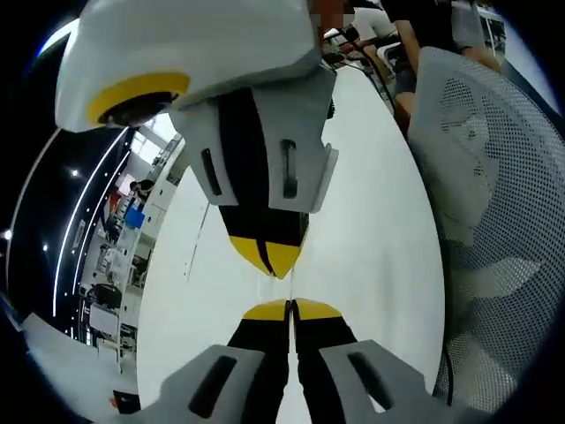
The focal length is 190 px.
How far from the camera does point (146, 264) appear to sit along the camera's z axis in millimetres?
3208

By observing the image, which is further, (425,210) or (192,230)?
(192,230)

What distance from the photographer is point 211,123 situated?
0.074 m

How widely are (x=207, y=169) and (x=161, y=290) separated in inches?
30.24

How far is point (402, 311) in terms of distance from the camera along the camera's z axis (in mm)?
165

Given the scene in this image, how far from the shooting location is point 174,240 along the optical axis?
0.698 m

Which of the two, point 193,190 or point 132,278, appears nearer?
point 193,190

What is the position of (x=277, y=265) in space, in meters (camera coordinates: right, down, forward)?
(-0.007, 0.034, 0.122)

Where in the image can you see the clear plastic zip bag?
(284, 285)

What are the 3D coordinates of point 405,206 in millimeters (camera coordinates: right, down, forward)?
(161, -11, 219)

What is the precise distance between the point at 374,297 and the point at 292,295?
122mm

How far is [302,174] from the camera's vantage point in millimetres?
80

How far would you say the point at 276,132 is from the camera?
0.231 ft

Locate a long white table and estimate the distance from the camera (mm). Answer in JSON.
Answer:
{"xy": [380, 230], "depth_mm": 229}

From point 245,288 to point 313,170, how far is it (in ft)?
1.019

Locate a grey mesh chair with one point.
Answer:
(493,202)

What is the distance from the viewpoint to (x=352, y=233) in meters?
0.254

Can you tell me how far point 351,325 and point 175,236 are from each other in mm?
772

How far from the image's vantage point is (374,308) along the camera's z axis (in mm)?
188

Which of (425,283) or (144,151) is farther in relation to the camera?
(144,151)
